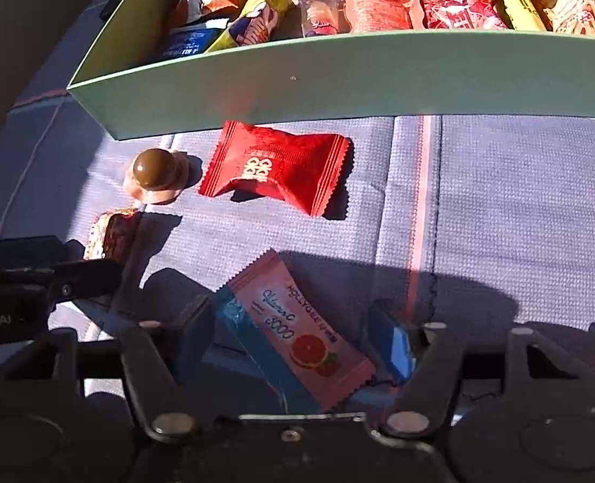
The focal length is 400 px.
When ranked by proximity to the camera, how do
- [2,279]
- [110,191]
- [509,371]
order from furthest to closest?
[110,191] → [2,279] → [509,371]

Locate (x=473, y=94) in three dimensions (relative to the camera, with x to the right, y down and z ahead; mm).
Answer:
(91, -73, 180)

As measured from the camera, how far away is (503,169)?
17.9cm

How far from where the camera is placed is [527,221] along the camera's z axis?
167 millimetres

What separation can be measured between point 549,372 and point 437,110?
160 mm

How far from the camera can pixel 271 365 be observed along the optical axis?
0.145 metres

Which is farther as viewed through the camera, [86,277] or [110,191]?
[110,191]

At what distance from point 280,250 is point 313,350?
62mm

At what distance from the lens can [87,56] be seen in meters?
0.218

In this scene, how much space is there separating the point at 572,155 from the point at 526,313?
89 millimetres

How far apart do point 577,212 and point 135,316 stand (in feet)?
0.768

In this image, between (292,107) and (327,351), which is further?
(292,107)

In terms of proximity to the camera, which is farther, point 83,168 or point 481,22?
point 83,168

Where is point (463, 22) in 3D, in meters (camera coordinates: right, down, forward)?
(0.099, -0.127, 0.195)

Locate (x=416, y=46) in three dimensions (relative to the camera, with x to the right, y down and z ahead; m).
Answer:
(0.055, -0.086, 0.159)

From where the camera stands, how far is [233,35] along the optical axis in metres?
0.227

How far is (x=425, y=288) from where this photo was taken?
0.556 feet

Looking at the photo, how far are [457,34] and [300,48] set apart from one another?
72mm

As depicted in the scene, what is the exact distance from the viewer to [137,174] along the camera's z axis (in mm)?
223

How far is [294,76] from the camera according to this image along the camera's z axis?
7.40 inches

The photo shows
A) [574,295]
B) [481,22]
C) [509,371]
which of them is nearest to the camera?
[509,371]

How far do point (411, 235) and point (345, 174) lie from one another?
0.047 metres

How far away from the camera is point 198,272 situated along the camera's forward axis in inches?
7.96
